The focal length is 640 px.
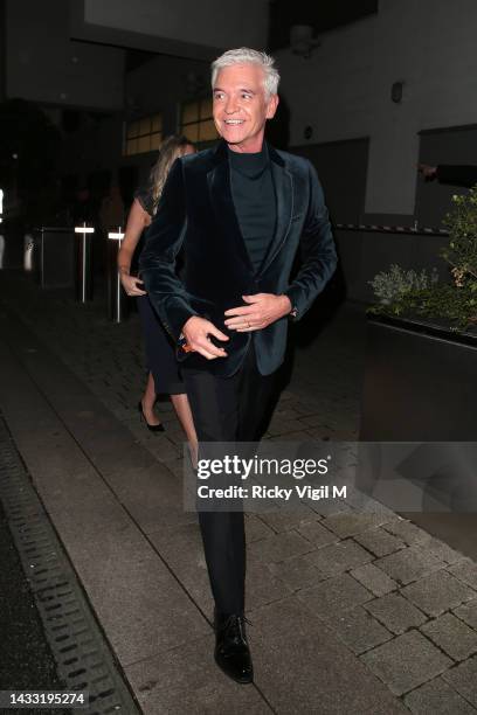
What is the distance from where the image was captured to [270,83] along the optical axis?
2150 mm

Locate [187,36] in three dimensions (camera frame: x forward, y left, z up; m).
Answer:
(13.98, 1.12, 7.04)

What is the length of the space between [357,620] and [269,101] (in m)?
2.02

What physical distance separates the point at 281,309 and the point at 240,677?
1.28 meters

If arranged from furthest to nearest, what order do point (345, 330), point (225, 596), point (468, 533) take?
point (345, 330), point (468, 533), point (225, 596)

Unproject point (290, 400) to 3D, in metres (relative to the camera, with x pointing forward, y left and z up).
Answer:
(5.56, -0.45, -0.37)

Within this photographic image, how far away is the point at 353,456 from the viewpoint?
14.1ft

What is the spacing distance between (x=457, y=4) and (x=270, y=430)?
815 cm

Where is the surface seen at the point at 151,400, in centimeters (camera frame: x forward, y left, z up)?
(460, 63, -31)

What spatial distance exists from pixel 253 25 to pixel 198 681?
1474 centimetres

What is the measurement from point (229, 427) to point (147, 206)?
5.85ft

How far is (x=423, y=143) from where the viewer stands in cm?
1034

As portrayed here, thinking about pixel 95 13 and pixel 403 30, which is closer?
pixel 403 30

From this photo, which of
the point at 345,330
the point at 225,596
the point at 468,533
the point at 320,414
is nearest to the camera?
the point at 225,596

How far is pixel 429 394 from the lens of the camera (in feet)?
10.1

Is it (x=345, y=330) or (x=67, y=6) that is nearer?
(x=345, y=330)

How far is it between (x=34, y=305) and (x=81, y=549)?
7487mm

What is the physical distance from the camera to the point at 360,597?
8.95 ft

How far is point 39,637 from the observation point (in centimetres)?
245

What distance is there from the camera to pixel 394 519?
11.1ft

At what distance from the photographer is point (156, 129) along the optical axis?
69.6ft

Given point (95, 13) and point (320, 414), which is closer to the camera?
point (320, 414)

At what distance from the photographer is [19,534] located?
3.20 m
